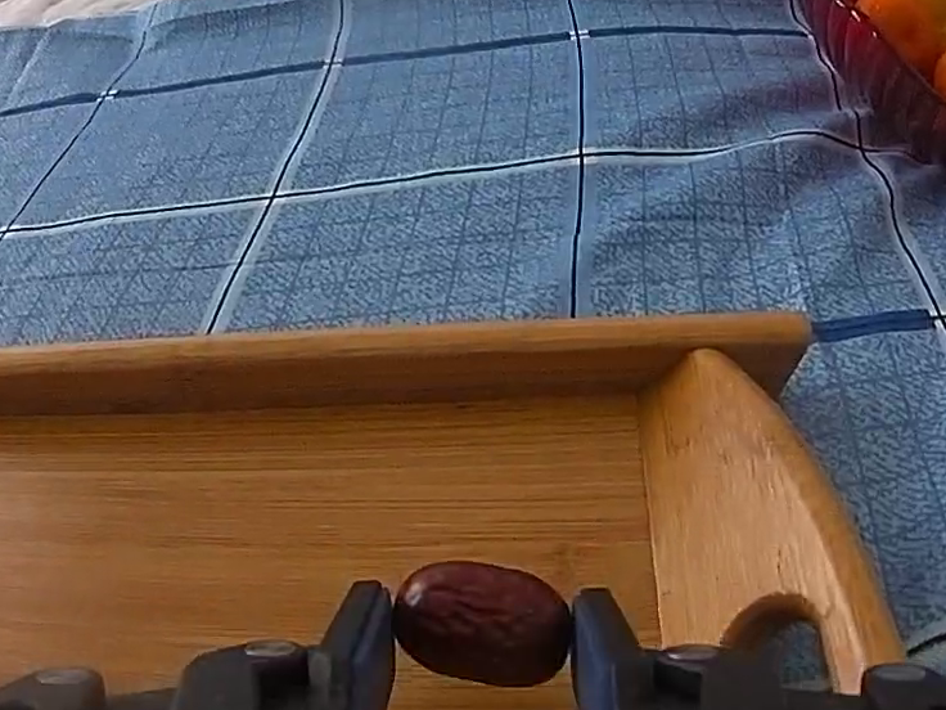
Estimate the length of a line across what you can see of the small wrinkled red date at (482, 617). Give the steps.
True size ≈ 1.7 cm
Endpoints: (471, 681), (493, 565)
Size in the image = √((493 − 471)² + (681 − 565)²) = 118 px
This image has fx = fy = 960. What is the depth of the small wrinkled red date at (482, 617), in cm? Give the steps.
Depth = focal length × true size ÷ size in the image = 960 × 1.7 ÷ 118 = 13.8 cm
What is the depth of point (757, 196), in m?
0.30
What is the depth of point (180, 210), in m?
0.33
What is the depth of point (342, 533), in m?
0.21
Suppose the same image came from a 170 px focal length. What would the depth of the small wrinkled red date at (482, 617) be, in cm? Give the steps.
Depth = focal length × true size ÷ size in the image = 170 × 1.7 ÷ 118 = 2.4 cm
